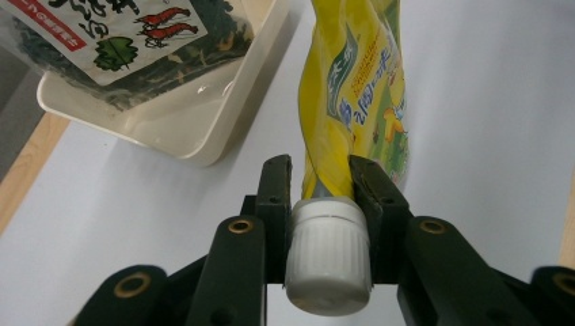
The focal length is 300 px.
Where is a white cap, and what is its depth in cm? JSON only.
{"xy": [328, 273], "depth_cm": 7.0}
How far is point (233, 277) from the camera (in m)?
0.06
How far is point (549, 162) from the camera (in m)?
0.24
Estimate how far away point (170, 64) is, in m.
0.26
